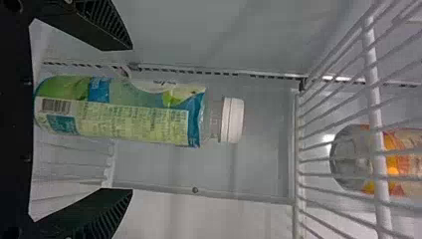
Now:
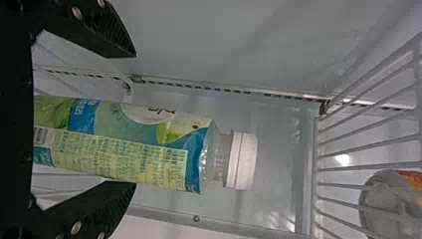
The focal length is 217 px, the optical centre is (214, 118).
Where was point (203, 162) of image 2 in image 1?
[201, 120]
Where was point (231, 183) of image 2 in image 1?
[224, 138]
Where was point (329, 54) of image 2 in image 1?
[301, 34]
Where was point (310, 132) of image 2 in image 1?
[292, 108]
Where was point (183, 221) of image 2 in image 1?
[184, 192]
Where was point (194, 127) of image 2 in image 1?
[193, 93]
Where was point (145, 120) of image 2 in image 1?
[152, 90]
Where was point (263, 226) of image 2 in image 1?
[254, 192]
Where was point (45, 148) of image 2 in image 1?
[69, 117]
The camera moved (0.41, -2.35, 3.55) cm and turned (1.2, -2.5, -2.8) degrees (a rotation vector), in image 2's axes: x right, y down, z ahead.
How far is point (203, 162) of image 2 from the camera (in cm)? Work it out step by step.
Match in image 1: (201, 120)
Lens distortion: small
Without the rotation = (201, 120) rotated by (-1.2, 2.5, 2.8) degrees = (210, 124)
Shift in y = 124 - 162 = -38 px
Pixels from centre = 124 - 118 = 6 px
Depth = (focal length * move down - pixels from centre * move ahead) / shift = (217 * (-2.35) - 6 * 3.55) / (-38) = (-509.95 - 21.3) / (-38) = -531.25 / (-38) = 14.0 cm
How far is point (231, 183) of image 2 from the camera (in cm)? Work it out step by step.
Match in image 1: (224, 138)
Lens distortion: small
Without the rotation = (224, 138) rotated by (-1.2, 2.5, 2.8) degrees = (232, 143)
Shift in y = 143 - 183 = -40 px
Pixels from centre = 143 - 118 = 25 px
Depth = (focal length * move down - pixels from centre * move ahead) / shift = (217 * (-2.35) - 25 * 3.55) / (-40) = (-509.95 - 88.75) / (-40) = -598.7 / (-40) = 15.0 cm
